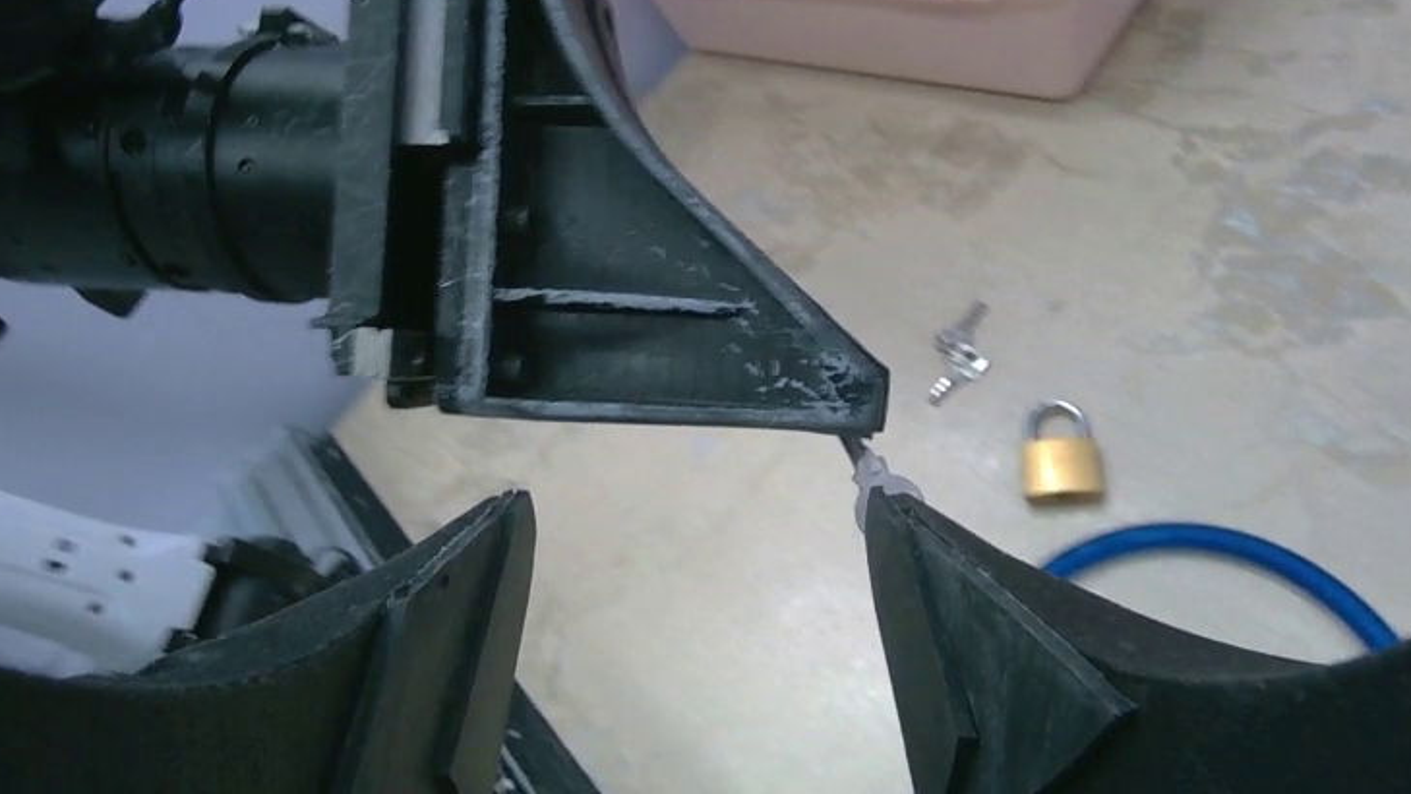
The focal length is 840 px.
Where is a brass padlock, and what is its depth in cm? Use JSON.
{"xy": [1063, 479], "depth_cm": 41.7}
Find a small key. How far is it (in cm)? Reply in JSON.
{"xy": [955, 339], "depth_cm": 50.7}
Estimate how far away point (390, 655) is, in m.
0.079
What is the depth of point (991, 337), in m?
0.498
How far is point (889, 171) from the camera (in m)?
0.615
